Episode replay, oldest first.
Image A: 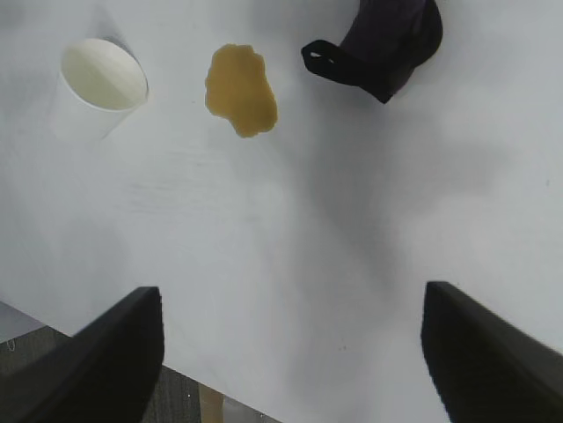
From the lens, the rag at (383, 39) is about 24.3 cm away.
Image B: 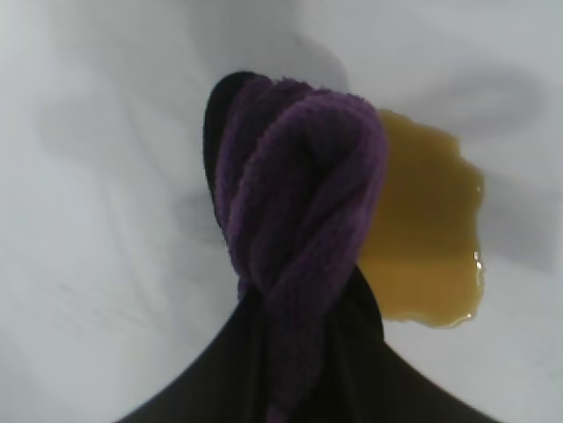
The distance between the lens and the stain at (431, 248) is 14.6 cm.
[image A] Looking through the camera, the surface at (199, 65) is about 36.1 cm away.
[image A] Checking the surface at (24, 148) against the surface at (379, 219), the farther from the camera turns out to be the surface at (24, 148).
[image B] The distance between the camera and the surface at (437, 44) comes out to 13.4 cm.
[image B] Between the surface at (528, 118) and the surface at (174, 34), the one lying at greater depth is the surface at (174, 34).
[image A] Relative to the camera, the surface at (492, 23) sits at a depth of 24.8 cm.
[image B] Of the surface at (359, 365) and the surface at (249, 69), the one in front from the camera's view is the surface at (359, 365).
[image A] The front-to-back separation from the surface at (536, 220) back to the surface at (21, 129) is 26.4 cm.
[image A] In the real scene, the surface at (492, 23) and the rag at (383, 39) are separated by 6.1 cm, point to point.
